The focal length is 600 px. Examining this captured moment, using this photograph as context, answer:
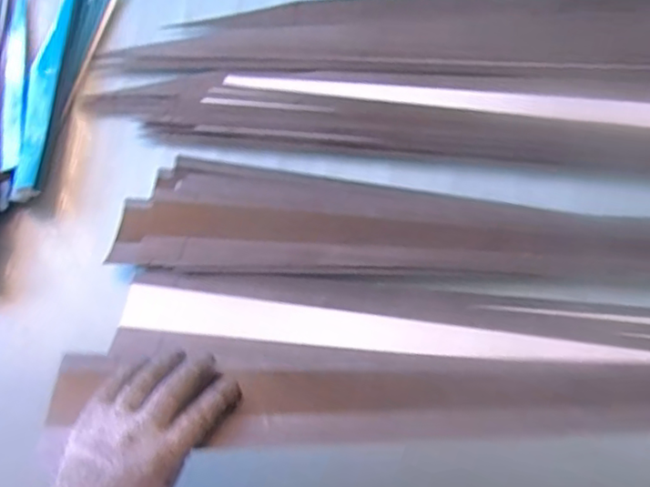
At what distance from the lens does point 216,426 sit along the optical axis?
1.425 ft

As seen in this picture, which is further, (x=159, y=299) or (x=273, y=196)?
(x=273, y=196)

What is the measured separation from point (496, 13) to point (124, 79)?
549mm

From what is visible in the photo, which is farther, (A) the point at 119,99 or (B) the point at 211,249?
(A) the point at 119,99

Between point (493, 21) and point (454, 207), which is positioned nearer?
point (454, 207)

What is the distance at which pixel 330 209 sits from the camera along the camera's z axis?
67.9cm

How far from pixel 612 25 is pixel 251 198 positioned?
56.7 cm

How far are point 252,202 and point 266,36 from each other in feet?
1.089

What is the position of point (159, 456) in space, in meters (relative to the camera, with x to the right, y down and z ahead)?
(-0.112, 0.144, 0.390)

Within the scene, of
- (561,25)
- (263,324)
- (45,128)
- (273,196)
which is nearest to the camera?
(263,324)

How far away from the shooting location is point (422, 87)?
813mm

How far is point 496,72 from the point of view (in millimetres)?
837

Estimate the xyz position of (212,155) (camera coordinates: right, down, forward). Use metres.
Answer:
(-0.144, -0.111, 0.755)

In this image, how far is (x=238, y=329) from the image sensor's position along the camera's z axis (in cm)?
60.5

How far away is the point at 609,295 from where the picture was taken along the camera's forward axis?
0.636 metres

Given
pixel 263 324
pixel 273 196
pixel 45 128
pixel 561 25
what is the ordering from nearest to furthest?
pixel 263 324 → pixel 273 196 → pixel 45 128 → pixel 561 25

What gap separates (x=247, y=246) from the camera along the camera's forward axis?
64.8 cm

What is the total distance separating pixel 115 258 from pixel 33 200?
14.3 cm

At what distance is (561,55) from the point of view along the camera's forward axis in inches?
33.53

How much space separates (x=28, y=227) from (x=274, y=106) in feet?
1.115

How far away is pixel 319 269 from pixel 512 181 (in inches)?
10.21

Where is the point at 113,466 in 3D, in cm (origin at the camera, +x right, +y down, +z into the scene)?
(-14.2, 15.0, 38.3)

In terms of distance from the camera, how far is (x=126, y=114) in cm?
77.7
